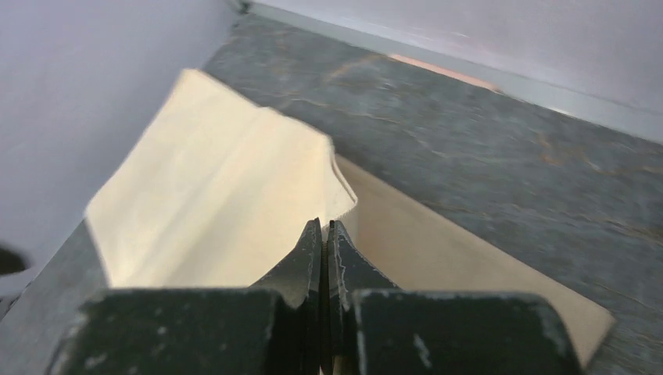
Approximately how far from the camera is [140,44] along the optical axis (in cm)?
57.4

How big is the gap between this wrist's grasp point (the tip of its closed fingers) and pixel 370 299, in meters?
0.116

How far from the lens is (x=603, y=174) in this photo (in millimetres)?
230

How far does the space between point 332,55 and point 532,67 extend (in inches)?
8.99

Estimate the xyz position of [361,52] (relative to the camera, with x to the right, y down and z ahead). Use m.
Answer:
(0.038, -0.161, 0.398)

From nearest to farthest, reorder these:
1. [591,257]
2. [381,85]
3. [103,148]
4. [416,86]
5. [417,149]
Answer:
[591,257], [417,149], [416,86], [381,85], [103,148]

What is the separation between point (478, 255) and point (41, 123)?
2.188 ft

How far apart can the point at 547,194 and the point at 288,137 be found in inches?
9.63

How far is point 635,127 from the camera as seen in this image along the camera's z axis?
233 mm

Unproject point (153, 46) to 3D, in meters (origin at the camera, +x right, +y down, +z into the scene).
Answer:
(-0.309, -0.250, 0.588)

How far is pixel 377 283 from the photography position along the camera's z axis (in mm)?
80

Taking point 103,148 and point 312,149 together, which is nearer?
point 312,149

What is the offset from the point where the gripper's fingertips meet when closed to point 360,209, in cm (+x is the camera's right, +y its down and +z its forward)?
(3.0, 0.3, 16.1)

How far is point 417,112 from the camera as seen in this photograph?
32.5 centimetres

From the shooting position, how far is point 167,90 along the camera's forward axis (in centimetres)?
63.6

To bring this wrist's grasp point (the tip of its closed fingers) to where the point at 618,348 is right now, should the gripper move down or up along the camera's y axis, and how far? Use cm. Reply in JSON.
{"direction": "down", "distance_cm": 7.5}

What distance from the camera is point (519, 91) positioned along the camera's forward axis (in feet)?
0.933

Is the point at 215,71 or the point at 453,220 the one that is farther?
the point at 215,71

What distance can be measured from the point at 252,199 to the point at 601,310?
29.7 centimetres

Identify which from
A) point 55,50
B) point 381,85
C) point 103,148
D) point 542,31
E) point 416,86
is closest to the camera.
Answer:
point 542,31

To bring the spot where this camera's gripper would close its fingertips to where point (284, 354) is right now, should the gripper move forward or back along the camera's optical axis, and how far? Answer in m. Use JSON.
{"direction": "back", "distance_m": 0.103}

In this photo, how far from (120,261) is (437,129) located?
44.2 centimetres

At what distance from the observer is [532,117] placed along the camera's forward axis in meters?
0.270

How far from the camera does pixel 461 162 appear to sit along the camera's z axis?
0.930 ft

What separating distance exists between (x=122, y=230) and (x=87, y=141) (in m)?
0.220

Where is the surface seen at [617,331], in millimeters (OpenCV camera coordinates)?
(167, 83, 195)
